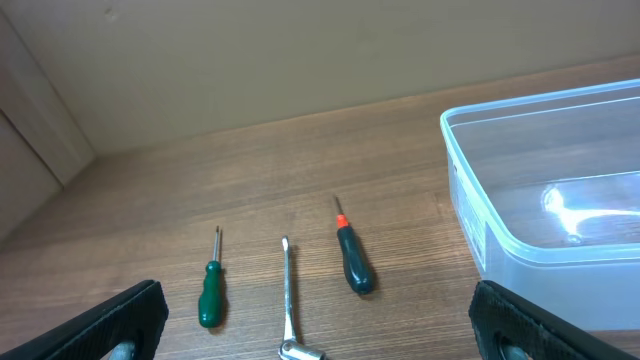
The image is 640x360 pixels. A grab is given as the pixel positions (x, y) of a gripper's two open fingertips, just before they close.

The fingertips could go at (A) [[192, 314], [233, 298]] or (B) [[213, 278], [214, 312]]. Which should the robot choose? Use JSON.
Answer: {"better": "A", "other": "too_narrow"}

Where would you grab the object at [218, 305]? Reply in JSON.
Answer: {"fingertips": [[193, 300], [234, 288]]}

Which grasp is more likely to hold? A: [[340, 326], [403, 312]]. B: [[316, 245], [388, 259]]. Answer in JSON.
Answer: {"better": "B", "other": "misses"}

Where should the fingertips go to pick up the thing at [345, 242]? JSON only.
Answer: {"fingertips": [[331, 258], [370, 247]]}

